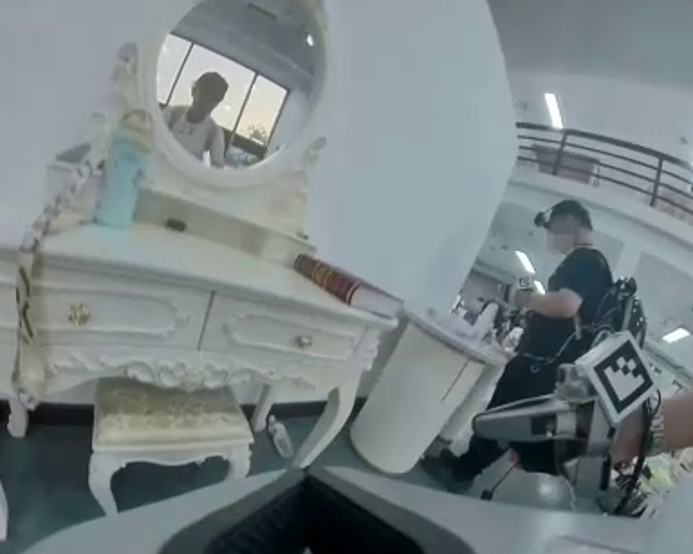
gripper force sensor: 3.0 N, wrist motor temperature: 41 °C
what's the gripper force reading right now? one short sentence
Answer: the gripper force reads 3.0 N.
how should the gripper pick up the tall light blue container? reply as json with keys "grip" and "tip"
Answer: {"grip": "around the middle of the body", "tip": "keep it upright and lift it slowly in case there's liquid inside"}
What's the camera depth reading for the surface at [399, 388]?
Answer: 48.2 in.
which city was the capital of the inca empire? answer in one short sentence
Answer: the capital of the inca empire was cusco.
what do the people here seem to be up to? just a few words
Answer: recording demos with hand-held grippers
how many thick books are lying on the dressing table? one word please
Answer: one
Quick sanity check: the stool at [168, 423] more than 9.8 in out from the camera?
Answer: Yes.
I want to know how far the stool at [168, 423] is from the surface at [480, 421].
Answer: 22.0 in.
